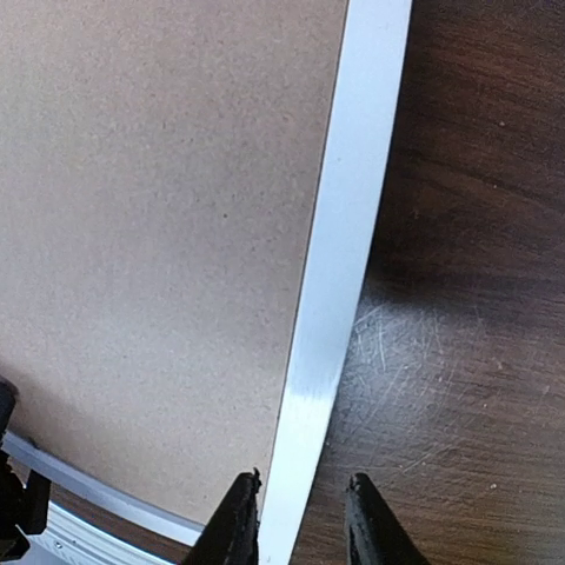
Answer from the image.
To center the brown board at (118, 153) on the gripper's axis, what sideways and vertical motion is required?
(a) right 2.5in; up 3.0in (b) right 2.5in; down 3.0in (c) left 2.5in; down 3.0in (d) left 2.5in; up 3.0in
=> (d)
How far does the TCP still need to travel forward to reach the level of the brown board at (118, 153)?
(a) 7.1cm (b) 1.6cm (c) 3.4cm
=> (a)
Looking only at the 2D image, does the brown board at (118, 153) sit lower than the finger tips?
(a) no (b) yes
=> (a)
